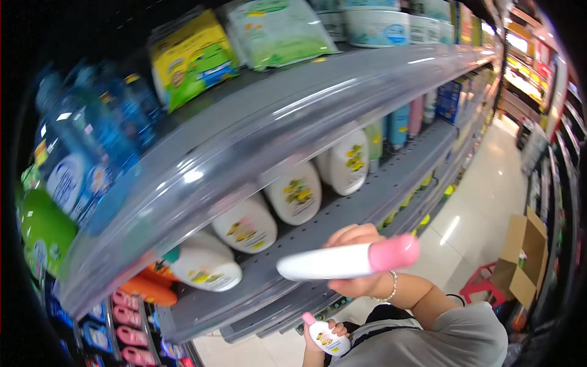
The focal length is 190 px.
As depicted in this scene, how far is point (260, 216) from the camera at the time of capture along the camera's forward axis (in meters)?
0.256

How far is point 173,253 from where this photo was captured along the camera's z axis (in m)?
0.164

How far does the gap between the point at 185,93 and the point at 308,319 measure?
1.701 ft

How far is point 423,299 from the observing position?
25.0 cm

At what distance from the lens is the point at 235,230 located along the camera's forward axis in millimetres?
231

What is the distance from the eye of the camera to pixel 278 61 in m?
0.178

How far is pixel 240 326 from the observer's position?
0.385m

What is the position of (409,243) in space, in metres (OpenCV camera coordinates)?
(0.074, 0.041, 0.113)

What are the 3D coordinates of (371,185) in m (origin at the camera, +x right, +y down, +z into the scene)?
(0.127, 0.000, 0.345)

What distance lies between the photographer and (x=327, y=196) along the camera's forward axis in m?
0.327

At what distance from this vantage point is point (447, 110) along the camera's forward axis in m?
0.404

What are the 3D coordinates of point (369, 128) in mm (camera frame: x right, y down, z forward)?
(105, -92, 282)

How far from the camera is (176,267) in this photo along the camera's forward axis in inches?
6.75
